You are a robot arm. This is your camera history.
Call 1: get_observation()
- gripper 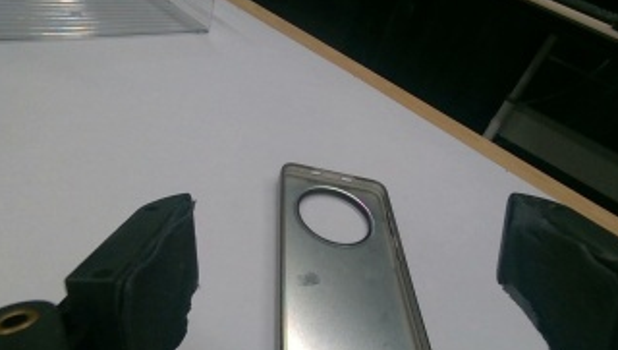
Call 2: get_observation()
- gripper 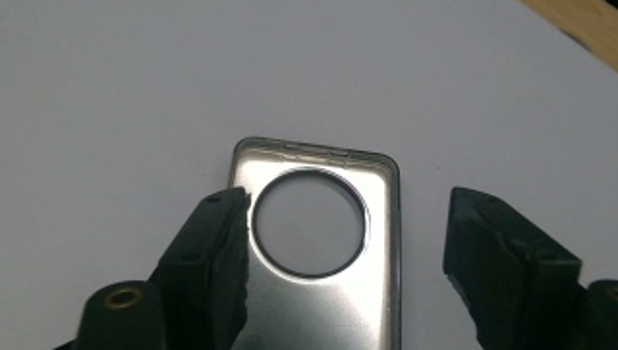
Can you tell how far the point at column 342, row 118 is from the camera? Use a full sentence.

The point at column 342, row 118 has a depth from the camera of 228 mm.

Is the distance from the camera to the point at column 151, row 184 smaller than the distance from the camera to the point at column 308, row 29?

Yes

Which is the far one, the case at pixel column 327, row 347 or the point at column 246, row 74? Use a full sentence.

Between the case at pixel column 327, row 347 and the point at column 246, row 74, the greater distance from the camera belongs to the point at column 246, row 74.

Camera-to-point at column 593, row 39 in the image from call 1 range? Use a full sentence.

The distance between the lens and the point at column 593, row 39 in the image from call 1 is 975 mm.

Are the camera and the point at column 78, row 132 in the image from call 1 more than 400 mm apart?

No

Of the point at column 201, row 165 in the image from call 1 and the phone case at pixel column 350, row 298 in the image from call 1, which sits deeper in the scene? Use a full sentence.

Between the point at column 201, row 165 in the image from call 1 and the phone case at pixel column 350, row 298 in the image from call 1, the object deeper in the scene is the point at column 201, row 165 in the image from call 1.

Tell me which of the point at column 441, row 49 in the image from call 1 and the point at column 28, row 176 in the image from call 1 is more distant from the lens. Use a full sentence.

Of the point at column 441, row 49 in the image from call 1 and the point at column 28, row 176 in the image from call 1, the more distant from the viewpoint is the point at column 441, row 49 in the image from call 1.

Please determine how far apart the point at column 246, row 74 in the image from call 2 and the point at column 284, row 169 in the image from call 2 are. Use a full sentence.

Between the point at column 246, row 74 in the image from call 2 and the point at column 284, row 169 in the image from call 2, the distance is 65 mm.

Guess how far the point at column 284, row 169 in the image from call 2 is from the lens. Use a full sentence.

The range from the camera to the point at column 284, row 169 in the image from call 2 is 203 mm.

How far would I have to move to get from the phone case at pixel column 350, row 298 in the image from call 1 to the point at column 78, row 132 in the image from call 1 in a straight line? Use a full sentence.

Taking depth into account, the phone case at pixel column 350, row 298 in the image from call 1 and the point at column 78, row 132 in the image from call 1 are 204 mm apart.

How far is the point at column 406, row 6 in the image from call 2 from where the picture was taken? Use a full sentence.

The camera sees the point at column 406, row 6 in the image from call 2 at a depth of 280 mm.

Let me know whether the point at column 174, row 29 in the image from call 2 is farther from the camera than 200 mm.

Yes

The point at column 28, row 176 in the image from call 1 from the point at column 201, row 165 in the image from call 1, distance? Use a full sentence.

The distance from the point at column 28, row 176 in the image from call 1 to the point at column 201, row 165 in the image from call 1 is 100 mm.

